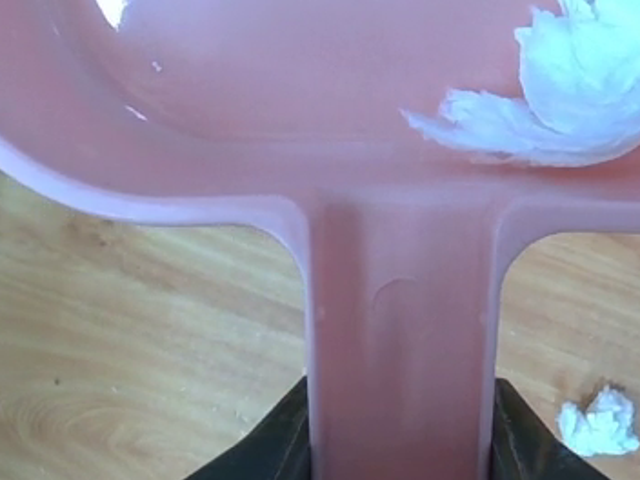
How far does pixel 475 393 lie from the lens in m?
0.105

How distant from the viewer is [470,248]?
0.338 ft

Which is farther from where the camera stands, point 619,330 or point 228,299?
point 228,299

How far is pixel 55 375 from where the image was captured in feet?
1.341

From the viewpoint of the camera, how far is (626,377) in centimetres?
34.2

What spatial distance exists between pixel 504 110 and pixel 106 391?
1.080 ft

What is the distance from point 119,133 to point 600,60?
2.88 inches

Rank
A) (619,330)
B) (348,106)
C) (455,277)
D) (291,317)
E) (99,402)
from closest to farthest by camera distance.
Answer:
(455,277)
(348,106)
(619,330)
(291,317)
(99,402)

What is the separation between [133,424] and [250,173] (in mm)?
318

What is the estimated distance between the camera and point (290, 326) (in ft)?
1.239

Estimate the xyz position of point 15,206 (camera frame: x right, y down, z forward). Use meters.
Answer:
(-0.149, -0.016, 0.405)

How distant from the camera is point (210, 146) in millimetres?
127

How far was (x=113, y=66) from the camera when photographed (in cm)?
12.8

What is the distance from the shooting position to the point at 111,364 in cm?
40.1

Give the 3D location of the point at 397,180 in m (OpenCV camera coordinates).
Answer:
(0.011, -0.008, 0.108)

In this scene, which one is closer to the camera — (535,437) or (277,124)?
(535,437)

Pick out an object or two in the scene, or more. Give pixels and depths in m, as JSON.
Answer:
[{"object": "pink dustpan", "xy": [240, 13], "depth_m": 0.123}]

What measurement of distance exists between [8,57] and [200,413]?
0.977 ft
